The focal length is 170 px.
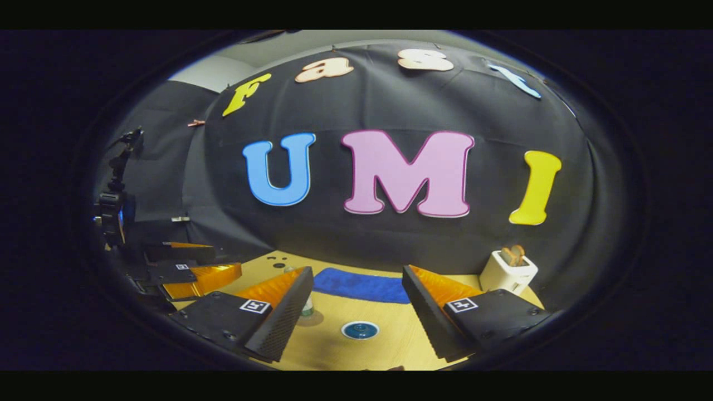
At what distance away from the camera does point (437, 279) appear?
0.11 metres

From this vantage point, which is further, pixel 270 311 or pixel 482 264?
pixel 482 264

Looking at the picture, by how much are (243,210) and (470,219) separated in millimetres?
895

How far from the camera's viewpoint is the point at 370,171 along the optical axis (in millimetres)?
456

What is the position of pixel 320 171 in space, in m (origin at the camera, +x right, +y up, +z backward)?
(-0.114, 0.150, -0.498)

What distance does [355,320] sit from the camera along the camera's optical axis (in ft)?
1.25

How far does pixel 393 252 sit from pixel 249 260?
714mm

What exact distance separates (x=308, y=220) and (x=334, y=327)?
414mm

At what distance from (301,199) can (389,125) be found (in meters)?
0.39

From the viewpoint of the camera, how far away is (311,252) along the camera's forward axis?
0.64 meters

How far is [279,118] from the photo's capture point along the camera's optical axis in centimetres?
47.1

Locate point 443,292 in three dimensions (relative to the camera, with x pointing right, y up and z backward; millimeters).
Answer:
(57, -59, -88)

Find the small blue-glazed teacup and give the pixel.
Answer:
[360,329]

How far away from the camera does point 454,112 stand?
32.7 centimetres

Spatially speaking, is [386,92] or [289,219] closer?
[386,92]

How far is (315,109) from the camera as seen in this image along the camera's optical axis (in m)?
0.43

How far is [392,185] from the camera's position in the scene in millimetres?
455
